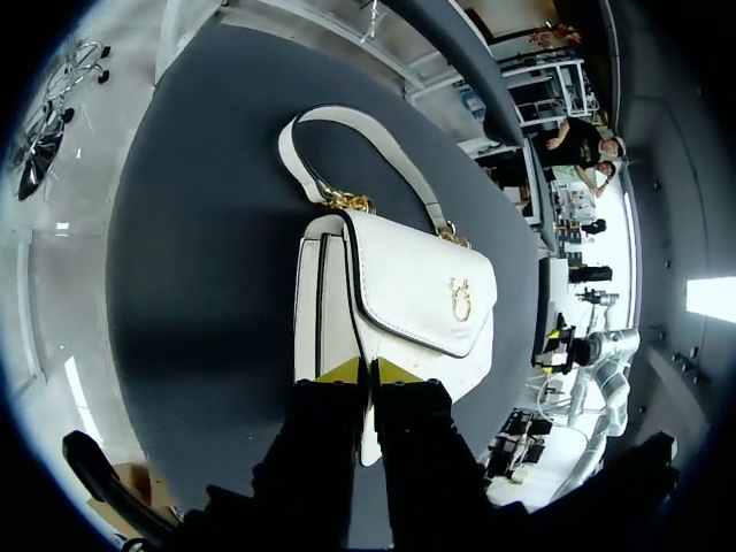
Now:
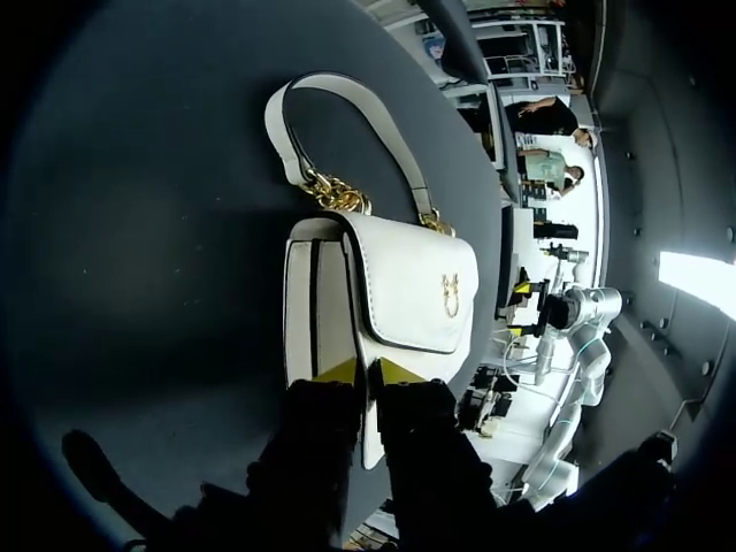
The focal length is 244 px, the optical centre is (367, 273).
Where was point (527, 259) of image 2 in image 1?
[563, 307]
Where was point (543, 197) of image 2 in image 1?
[578, 241]
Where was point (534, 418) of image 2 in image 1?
[567, 463]
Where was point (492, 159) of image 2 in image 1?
[529, 213]
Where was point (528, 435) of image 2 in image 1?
[560, 480]
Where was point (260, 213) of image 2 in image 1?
moved
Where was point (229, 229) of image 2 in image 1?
moved
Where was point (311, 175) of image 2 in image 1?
moved
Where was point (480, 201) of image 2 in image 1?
[520, 266]
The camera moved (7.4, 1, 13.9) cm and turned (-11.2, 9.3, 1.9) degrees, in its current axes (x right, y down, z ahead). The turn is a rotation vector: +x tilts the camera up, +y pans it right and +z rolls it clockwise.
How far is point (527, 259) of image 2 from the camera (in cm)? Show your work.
Match in image 1: (563, 307)
Lens distortion: too large to triangulate
Depth by eye ≈ 442.8 cm
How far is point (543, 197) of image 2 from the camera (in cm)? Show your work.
Match in image 1: (578, 241)
Lens distortion: too large to triangulate
Depth by eye ≈ 391.8 cm
